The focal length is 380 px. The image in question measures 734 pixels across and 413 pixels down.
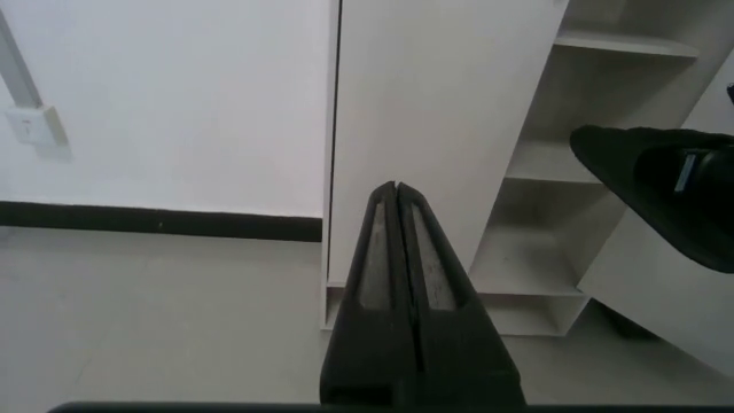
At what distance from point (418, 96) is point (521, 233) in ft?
1.256

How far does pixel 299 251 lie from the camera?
0.721 meters

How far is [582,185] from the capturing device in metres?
0.579

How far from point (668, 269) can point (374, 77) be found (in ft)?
1.487

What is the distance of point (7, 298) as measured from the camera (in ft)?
1.959

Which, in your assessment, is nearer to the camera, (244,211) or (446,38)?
(446,38)

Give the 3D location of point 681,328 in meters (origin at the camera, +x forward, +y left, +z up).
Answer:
(0.501, -0.436, -0.164)

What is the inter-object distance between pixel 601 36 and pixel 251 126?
0.520m

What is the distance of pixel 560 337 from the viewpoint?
0.660 metres

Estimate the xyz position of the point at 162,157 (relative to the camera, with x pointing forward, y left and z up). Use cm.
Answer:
(64.4, 35.3, 9.1)

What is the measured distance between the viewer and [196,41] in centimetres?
55.3

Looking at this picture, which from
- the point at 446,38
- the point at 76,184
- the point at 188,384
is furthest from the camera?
the point at 76,184

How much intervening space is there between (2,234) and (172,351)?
1.438 ft

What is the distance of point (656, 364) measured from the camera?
0.634 m

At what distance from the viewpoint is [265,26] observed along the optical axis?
0.546m

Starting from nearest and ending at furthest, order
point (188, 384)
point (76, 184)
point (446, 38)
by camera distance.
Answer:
point (446, 38) → point (188, 384) → point (76, 184)

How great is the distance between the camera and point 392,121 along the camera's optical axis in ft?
1.319

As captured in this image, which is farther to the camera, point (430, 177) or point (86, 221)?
point (86, 221)

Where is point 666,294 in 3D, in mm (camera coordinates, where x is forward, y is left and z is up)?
(492, -408, -114)

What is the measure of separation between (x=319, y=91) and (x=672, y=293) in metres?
0.581

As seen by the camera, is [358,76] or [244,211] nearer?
[358,76]

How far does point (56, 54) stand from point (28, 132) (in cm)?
13.9

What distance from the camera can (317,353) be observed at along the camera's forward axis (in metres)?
0.576
